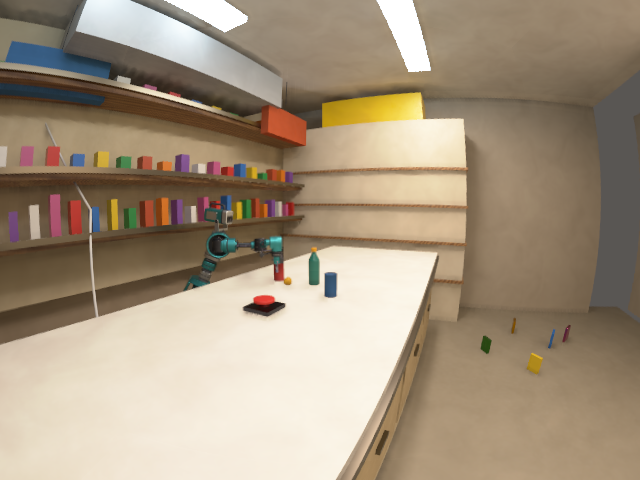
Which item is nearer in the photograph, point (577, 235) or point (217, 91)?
point (217, 91)

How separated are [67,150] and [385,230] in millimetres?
3370

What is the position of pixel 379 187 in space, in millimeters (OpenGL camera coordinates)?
(731, 645, -3398)

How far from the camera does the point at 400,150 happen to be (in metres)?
3.226

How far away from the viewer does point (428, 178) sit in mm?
3119

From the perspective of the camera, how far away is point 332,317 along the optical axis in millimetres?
1168

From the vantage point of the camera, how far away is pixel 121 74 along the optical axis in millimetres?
1610

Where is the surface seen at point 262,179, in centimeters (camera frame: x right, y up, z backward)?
(-62.7, 66.0, -301.0)

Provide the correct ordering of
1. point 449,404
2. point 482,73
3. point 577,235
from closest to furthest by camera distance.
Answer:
point 449,404
point 482,73
point 577,235

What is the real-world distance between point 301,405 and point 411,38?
270.4cm

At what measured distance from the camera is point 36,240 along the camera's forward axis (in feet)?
3.439

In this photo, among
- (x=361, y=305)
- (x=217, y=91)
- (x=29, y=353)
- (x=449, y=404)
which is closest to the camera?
(x=29, y=353)

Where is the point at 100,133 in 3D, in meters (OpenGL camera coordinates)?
(-1.734, 0.841, -1.663)

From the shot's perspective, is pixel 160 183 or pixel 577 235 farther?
pixel 577 235

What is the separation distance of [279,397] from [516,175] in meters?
3.893

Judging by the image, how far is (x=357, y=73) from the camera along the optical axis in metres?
2.909

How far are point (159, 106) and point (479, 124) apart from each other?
3771 millimetres

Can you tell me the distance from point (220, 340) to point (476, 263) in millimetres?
3579

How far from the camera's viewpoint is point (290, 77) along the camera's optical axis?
9.937ft

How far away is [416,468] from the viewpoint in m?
1.135

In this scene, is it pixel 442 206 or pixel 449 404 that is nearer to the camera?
pixel 449 404

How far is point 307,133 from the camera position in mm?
3748

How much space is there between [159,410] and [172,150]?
244.3 cm
